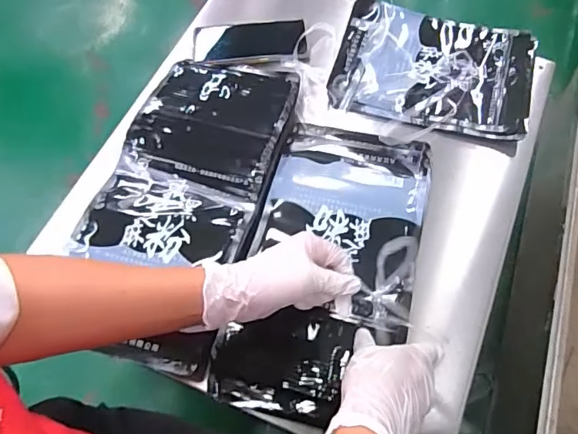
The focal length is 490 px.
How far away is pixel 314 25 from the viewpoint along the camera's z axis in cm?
66.9

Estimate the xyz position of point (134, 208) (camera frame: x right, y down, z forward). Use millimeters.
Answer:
(-171, -11, 570)

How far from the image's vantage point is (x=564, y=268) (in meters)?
0.56

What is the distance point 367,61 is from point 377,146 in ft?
0.44

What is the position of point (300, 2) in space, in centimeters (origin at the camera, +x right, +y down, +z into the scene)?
(1.7, -31.9, 70.5)

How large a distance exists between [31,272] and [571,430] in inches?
30.97

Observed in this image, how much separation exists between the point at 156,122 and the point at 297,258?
29.4cm

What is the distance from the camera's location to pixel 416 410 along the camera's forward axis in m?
0.41

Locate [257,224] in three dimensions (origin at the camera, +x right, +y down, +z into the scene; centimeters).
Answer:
(-3.4, 0.7, 55.4)

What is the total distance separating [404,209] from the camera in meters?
0.55

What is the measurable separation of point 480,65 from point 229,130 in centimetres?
35.6

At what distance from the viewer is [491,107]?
0.61 meters

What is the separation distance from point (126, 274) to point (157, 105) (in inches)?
11.00

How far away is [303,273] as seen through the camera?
40.9 centimetres

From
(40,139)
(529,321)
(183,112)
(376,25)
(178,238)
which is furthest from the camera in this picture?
(40,139)

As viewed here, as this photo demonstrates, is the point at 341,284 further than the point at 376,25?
No

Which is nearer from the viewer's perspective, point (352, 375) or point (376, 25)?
point (352, 375)

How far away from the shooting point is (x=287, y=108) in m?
0.60

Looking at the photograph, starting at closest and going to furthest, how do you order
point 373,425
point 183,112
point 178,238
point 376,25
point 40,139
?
point 373,425 < point 178,238 < point 183,112 < point 376,25 < point 40,139

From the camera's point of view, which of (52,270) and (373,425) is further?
(52,270)

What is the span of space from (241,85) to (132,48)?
25.70 inches

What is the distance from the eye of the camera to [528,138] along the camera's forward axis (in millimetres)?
592

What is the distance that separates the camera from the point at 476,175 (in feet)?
2.01
